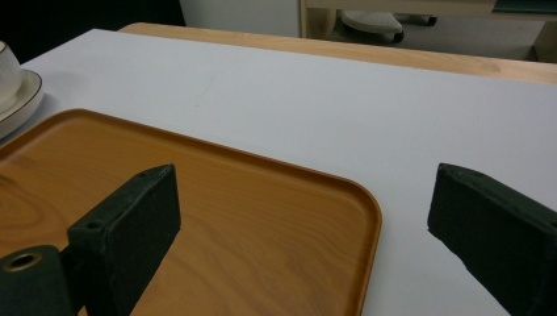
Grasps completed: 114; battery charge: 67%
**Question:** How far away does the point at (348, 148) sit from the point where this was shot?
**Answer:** Its depth is about 27.1cm.

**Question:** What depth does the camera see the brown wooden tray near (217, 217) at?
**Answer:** Maybe 22.6cm.

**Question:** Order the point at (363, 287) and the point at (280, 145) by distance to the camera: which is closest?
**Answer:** I'd say the point at (363, 287).

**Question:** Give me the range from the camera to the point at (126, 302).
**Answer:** Estimated at 6.8cm.

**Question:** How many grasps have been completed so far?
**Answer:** 114 grasps have been completed so far.

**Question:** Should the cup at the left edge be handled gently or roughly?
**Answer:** Gently

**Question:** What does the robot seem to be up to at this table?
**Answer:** Possibly handling tableware

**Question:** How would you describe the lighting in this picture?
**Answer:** Rather dim and soft

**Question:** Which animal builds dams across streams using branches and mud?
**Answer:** The beaver

